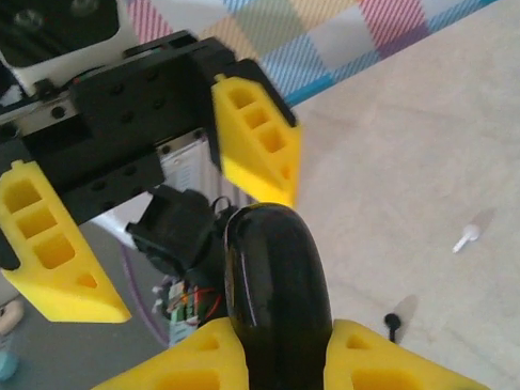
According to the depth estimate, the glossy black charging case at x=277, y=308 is 8.0 centimeters from the camera.
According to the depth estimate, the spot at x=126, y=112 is 18.3 centimeters from the camera.
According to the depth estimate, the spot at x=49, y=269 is 13.8 centimeters from the camera.
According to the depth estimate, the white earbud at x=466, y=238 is 40.0 centimeters from the camera.
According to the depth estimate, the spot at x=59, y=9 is 13.2 centimeters from the camera.
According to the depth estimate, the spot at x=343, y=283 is 45.2 centimeters from the camera.
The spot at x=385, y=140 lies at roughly 54.0 centimeters from the camera.
